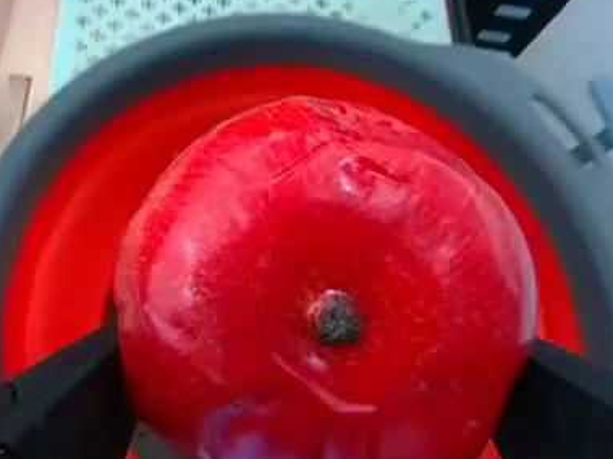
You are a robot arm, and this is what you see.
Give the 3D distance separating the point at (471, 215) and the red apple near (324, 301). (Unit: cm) 2.6 cm.
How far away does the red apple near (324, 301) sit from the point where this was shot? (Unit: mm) 77 mm.
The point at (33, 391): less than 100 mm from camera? Yep.
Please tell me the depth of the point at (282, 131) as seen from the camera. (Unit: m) 0.083 m.
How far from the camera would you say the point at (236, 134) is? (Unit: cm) 8.5 cm.
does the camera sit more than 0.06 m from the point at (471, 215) Yep.
